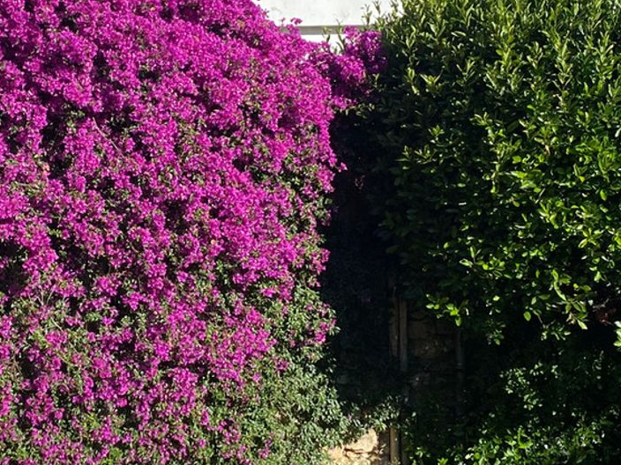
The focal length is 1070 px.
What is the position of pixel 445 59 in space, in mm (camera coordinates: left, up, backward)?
(-1134, 1485, -9288)

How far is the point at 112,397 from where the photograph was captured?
26.5ft

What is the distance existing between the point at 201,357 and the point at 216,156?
161cm

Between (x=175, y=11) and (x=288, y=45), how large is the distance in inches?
46.7

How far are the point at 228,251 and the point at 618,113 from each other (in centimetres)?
322

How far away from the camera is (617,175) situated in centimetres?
861

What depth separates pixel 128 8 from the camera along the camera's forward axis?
8085 mm

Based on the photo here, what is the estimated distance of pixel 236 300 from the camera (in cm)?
888

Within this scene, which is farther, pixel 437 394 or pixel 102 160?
pixel 437 394

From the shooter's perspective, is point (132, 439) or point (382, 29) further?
point (382, 29)

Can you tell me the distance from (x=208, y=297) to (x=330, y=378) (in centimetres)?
188

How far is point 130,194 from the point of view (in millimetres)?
8012

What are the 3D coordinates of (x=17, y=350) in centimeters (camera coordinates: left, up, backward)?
(213, -87, -760)

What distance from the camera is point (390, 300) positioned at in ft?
33.8

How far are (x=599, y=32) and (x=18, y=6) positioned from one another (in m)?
4.60

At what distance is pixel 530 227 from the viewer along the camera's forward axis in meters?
8.72

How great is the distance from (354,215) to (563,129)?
2366 mm

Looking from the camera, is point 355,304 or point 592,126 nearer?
point 592,126

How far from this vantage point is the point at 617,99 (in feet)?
28.3

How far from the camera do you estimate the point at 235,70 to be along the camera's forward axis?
8710mm

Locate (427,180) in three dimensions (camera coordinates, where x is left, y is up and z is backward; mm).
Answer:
(-1003, 462, -9502)
